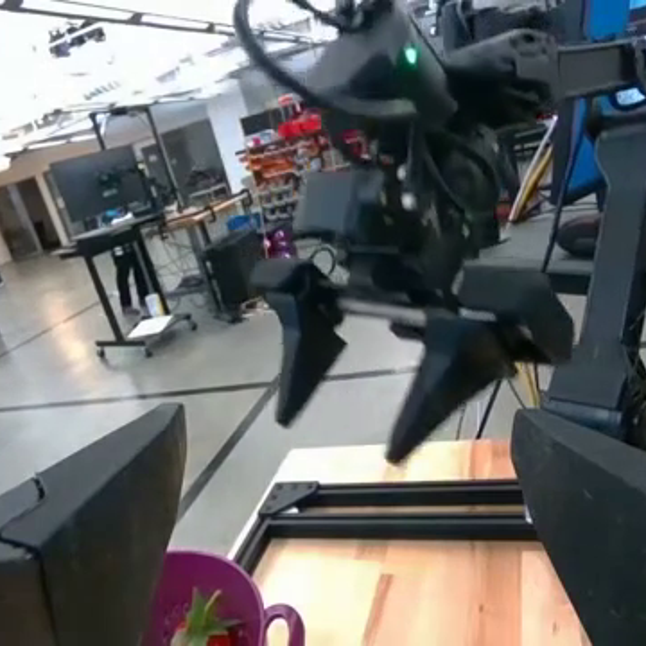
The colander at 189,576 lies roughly 27.5 centimeters from the fingertips.
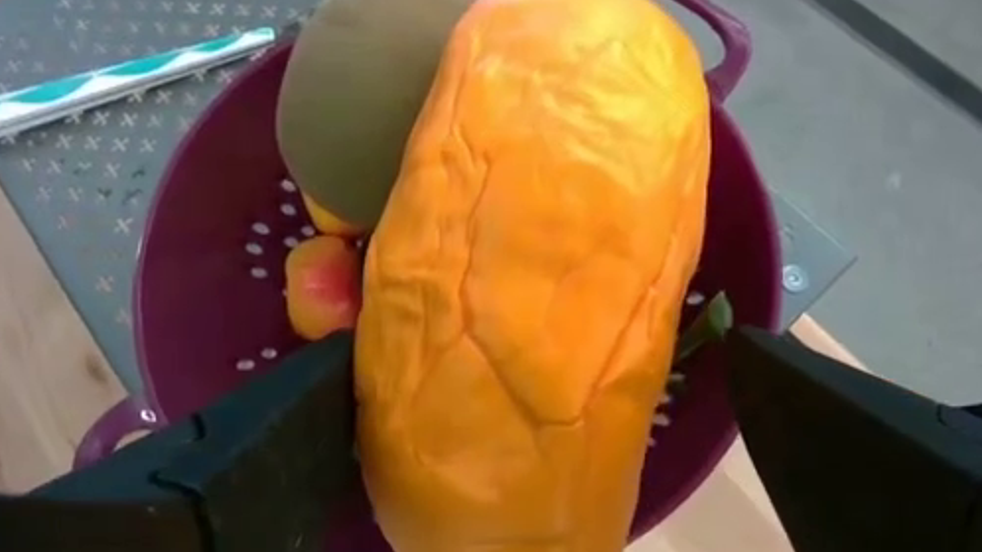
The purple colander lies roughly 10.4 centimeters from the fingertips.
